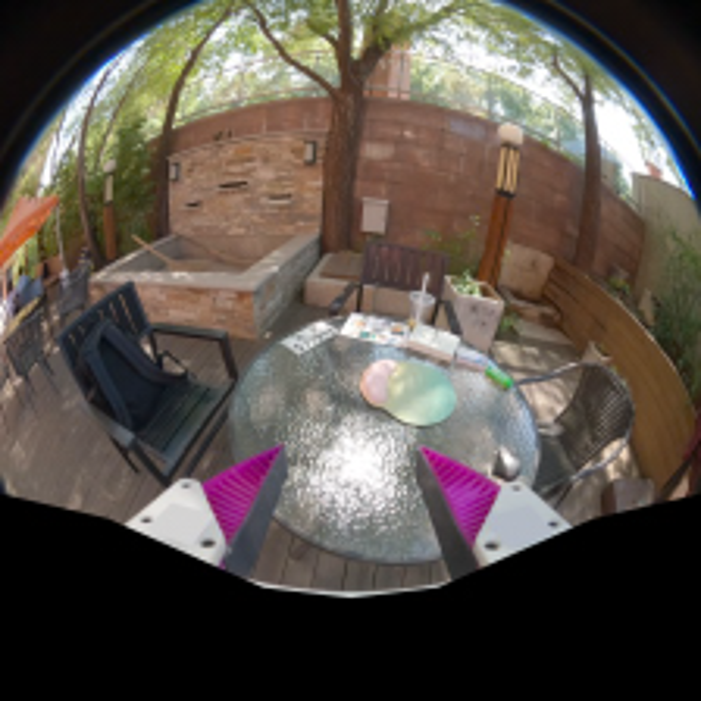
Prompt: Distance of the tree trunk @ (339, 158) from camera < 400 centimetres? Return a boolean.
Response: True

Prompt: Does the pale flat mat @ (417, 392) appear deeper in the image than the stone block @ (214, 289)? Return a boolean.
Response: False

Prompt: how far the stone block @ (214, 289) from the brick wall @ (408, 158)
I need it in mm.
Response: Roughly 2763 millimetres.

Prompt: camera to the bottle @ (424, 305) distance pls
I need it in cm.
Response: 87.2 centimetres or so.

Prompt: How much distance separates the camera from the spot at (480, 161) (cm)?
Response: Approximately 258.7 centimetres.

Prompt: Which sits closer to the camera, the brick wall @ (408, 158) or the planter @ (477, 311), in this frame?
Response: The planter, by the look of it.

